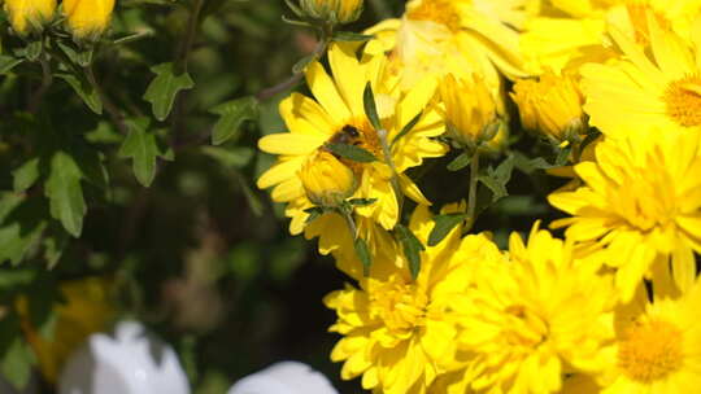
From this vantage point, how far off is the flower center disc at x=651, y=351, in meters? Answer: That's 0.360 meters.
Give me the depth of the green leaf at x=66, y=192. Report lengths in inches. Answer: 16.7 inches, roughly.
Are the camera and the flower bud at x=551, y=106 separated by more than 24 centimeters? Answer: yep
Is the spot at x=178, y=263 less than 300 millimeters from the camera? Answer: nope
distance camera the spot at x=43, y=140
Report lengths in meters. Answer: It's 0.433 meters away.
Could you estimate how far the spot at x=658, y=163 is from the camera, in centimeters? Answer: It's roughly 35.5 centimeters from the lens.
